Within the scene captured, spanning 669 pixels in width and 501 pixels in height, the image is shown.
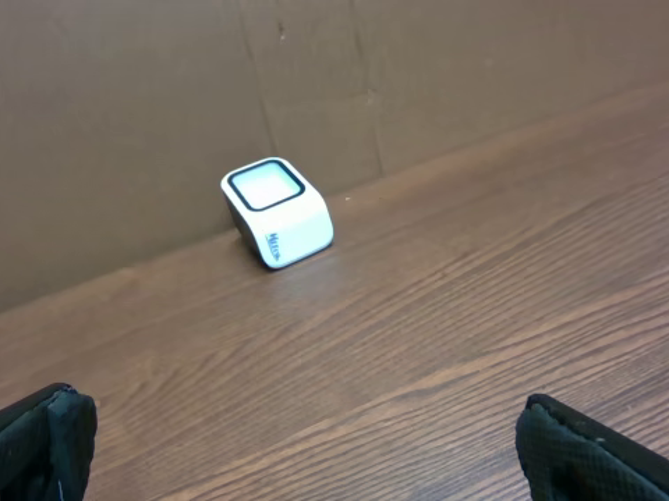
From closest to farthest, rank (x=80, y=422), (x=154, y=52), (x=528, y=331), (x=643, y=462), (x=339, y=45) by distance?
(x=643, y=462) < (x=80, y=422) < (x=528, y=331) < (x=154, y=52) < (x=339, y=45)

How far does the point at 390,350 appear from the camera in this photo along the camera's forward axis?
0.36 meters

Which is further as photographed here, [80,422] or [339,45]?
[339,45]

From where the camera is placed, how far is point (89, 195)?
1.811ft

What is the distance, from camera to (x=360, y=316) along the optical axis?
40.3cm

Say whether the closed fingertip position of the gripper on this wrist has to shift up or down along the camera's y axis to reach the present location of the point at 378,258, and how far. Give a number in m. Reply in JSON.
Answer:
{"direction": "up", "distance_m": 0.026}

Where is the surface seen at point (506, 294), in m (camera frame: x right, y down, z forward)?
(0.143, 0.037, 0.389)

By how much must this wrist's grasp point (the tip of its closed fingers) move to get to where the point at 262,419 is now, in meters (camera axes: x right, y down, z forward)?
(-0.044, 0.088, 0.227)

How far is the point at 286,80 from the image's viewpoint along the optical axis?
1.912ft

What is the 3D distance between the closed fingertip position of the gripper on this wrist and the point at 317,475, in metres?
0.21

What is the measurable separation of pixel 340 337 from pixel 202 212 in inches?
12.62

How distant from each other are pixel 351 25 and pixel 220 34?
0.556 feet

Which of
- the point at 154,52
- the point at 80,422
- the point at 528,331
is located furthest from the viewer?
the point at 154,52

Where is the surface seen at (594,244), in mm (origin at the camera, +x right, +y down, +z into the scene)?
(236, -6, 427)

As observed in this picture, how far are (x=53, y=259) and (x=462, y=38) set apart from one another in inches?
24.93

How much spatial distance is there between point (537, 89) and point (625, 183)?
0.909 feet

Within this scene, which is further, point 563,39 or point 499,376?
point 563,39

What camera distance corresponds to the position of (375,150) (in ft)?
2.19

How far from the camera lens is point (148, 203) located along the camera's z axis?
581 millimetres

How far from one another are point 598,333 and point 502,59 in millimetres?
493

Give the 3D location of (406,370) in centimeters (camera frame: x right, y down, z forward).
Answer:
(5.2, 8.9, 33.6)

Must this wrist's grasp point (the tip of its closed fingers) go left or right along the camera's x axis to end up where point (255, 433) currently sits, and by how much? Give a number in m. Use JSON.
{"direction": "left", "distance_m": 0.048}

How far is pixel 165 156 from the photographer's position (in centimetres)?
56.6

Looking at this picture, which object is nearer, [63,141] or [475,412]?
[475,412]

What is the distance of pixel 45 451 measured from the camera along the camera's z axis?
0.260 feet

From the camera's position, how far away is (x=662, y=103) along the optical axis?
70.0 centimetres

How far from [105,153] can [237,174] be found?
16.9cm
